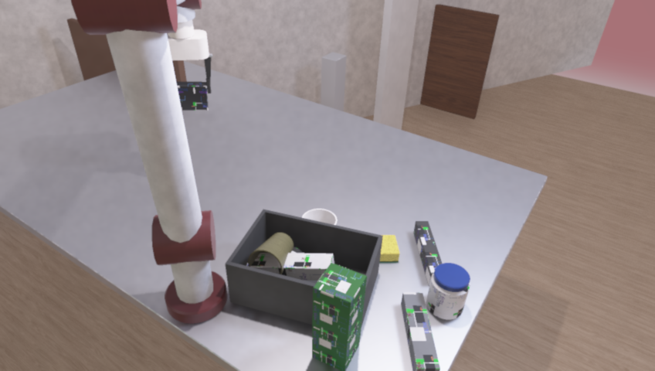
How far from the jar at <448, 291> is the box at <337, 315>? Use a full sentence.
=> As the crow flies, the box at <337, 315> to the jar at <448, 291> is 0.278m.
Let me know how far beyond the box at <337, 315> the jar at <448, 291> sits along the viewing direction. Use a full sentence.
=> Along the optical axis, the jar at <448, 291> is offset behind the box at <337, 315> by 0.146m.
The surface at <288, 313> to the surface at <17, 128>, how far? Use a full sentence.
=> The vector from the surface at <288, 313> to the surface at <17, 128> has a length of 1.325m.
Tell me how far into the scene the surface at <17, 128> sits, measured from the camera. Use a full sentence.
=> The image puts the surface at <17, 128> at a depth of 1.682m.
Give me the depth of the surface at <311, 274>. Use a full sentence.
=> The estimated depth of the surface at <311, 274> from the camera is 1.001m.
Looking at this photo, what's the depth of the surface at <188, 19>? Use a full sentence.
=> The camera depth at the surface at <188, 19> is 1.083m.
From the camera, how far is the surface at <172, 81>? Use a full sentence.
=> The estimated depth of the surface at <172, 81> from the camera is 0.692m.
